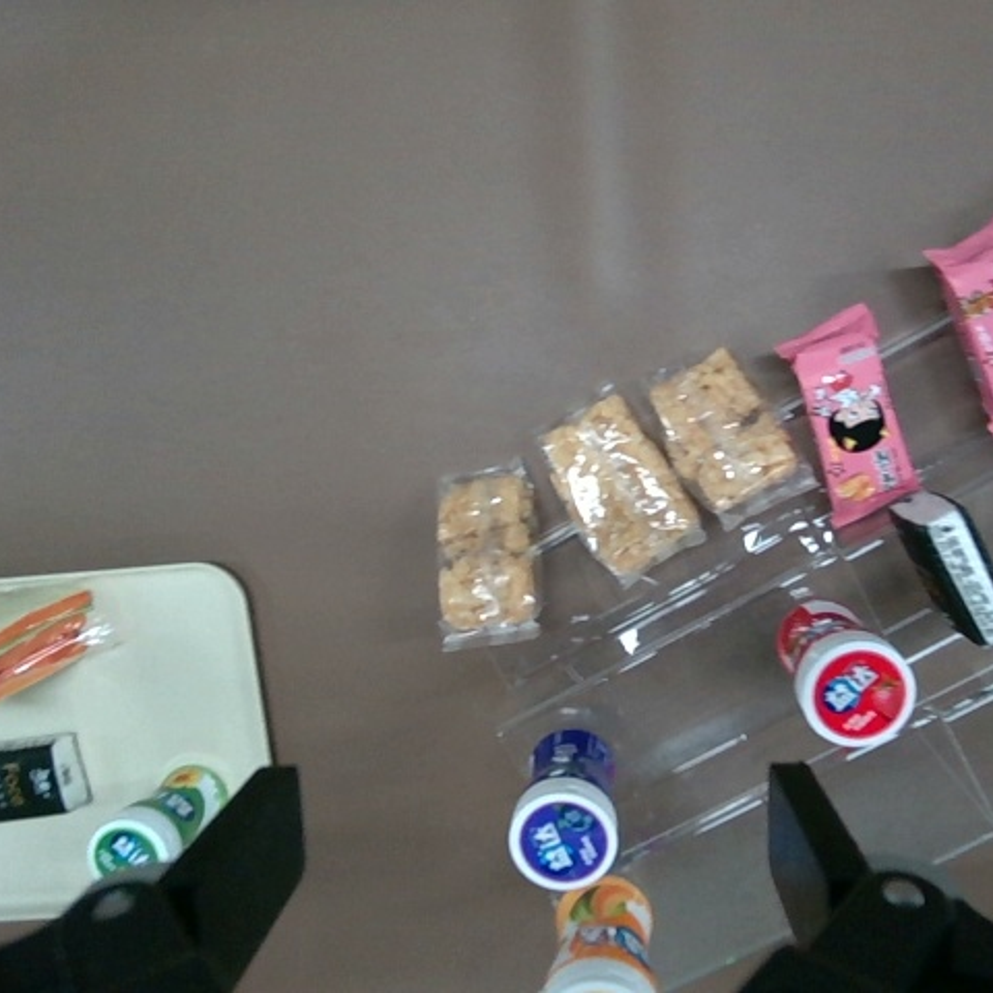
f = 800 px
The distance from the fingertips to the blue-lidded bottle @ [563, 816] is 10.6 in.
